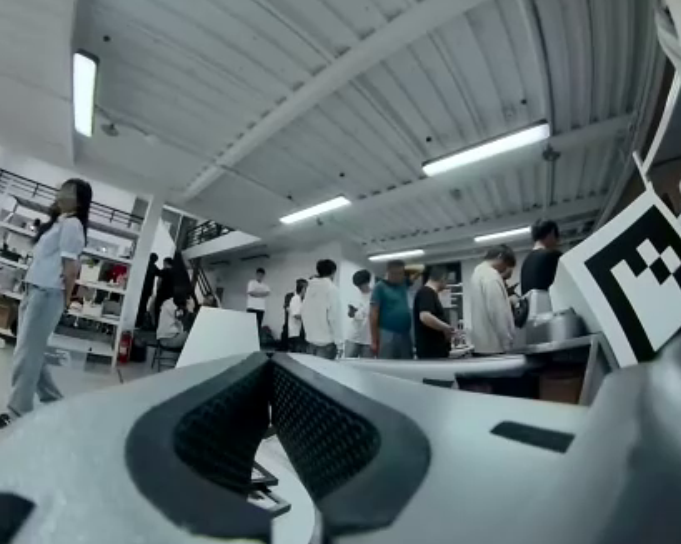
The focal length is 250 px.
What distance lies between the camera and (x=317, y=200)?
4.168 meters

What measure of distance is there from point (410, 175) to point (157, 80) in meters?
3.326

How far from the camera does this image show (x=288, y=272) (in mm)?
5824

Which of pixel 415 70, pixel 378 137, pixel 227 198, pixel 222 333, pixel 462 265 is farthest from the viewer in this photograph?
pixel 462 265

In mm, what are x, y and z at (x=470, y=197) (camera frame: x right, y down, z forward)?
(2187, -1155, 4038)

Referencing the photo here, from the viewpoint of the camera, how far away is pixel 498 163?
307.3 centimetres

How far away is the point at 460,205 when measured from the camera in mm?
4296

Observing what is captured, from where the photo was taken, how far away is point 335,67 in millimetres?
1662

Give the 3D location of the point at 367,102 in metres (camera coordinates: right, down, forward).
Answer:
(0.337, -1.611, 2.151)

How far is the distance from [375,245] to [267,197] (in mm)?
2941

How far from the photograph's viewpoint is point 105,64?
114.8 centimetres

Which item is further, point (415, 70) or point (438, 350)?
point (438, 350)

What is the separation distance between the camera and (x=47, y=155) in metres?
1.897

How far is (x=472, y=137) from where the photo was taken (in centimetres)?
265.2

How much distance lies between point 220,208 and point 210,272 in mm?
3068

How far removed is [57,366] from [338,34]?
444.7 centimetres

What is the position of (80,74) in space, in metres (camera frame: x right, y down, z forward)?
(-1.926, -1.522, 0.879)

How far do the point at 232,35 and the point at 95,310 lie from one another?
3.616m

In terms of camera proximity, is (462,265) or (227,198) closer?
(227,198)

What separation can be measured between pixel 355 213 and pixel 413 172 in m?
1.382

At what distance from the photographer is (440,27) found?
4.596 ft

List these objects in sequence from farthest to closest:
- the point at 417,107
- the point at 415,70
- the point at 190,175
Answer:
the point at 190,175
the point at 417,107
the point at 415,70

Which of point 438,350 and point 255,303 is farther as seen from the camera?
point 255,303
